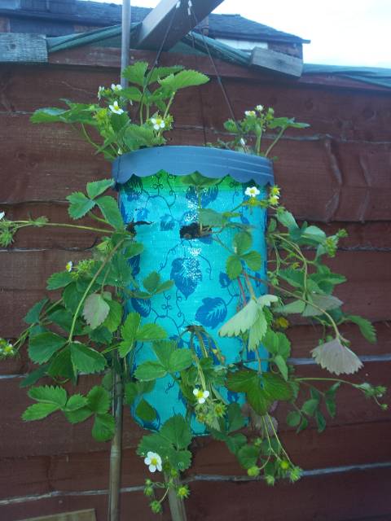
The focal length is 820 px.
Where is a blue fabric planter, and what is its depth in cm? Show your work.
Pixel: (183, 254)
Endpoints: (188, 146), (193, 430)
Apparent span = √((193 - 188)² + (430 - 146)²) = 284 px
Actual span ≈ 41.8 cm
Distance = focal length · actual span / apparent span = 820 · 41.8 / 284 = 120.7 cm
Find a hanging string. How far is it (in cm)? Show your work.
Pixel: (217, 72)
Endpoints: (189, 0), (246, 151)
Apparent span = √((246 - 189)² + (151 - 0)²) = 161 px
Actual span ≈ 26.1 cm
Distance = focal length · actual span / apparent span = 820 · 26.1 / 161 = 132.9 cm
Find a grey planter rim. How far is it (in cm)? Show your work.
Pixel: (193, 163)
Endpoints: (113, 161), (271, 166)
Apparent span = √((271 - 113)² + (166 - 161)²) = 158 px
Actual span ≈ 23.0 cm
Distance = focal length · actual span / apparent span = 820 · 23.0 / 158 = 119.4 cm
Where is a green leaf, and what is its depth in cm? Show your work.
Pixel: (183, 80)
Endpoints: (160, 83), (207, 76)
Apparent span = √((207 - 160)² + (83 - 76)²) = 48 px
Actual span ≈ 7.2 cm
Distance = focal length · actual span / apparent span = 820 · 7.2 / 48 = 123.0 cm
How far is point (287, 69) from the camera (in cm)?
161.3
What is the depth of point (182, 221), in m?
1.203
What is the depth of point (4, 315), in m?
1.507
